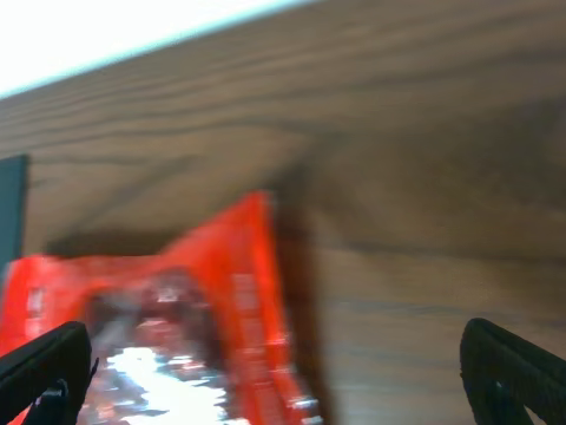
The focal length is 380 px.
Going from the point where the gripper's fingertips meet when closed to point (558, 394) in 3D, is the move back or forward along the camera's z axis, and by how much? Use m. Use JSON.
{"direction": "back", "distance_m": 0.034}

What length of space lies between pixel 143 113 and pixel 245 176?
0.246ft

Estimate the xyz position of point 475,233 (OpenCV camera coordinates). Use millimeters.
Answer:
(66, 7, 133)

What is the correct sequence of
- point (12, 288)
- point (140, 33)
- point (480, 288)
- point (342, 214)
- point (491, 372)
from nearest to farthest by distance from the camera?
point (491, 372), point (480, 288), point (342, 214), point (12, 288), point (140, 33)

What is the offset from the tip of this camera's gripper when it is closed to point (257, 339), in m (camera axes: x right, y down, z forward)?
(-0.005, 0.009, 0.037)

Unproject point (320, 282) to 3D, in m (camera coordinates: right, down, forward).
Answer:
(0.015, 0.028, 0.152)

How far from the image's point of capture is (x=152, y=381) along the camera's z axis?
0.138 m

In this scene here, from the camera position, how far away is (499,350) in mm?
78

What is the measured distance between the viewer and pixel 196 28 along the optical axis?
19.6 centimetres

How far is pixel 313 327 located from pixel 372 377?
0.090ft

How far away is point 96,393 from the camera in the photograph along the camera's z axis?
0.145m

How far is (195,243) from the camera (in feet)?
0.480

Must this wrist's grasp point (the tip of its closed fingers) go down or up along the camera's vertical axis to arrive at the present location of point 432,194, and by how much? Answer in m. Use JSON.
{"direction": "up", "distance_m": 0.041}

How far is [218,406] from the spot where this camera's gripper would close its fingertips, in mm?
52

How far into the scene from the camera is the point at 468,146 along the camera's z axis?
0.138 metres

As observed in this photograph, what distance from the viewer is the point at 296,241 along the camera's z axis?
15.8 cm

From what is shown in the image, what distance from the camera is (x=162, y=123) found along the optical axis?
7.69 inches

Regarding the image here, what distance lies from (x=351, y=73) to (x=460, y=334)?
10.7 cm

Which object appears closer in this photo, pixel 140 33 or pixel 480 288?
pixel 480 288

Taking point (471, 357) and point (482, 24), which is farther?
point (482, 24)

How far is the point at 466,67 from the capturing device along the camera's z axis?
14.1 centimetres

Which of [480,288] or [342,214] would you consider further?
[342,214]

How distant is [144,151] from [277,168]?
0.256 ft

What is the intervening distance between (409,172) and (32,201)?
0.219 meters

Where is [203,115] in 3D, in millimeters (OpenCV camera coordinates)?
(-39, -48, 185)

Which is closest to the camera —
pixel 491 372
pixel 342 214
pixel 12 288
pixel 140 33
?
pixel 491 372

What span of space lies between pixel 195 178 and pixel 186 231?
0.084ft
